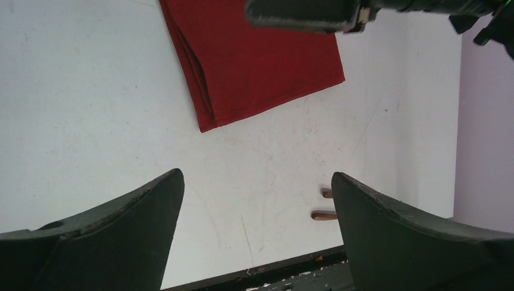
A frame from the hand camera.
Query: How much does the wrist need to advance for the fingertips to be even with the cloth at 252,66? I need it in mm. Just the number.
Result: 209
Query: Lateral shift needed to align the end effector with the cloth at 252,66? I need it in mm. Just the number. Positive means left.
Result: 5
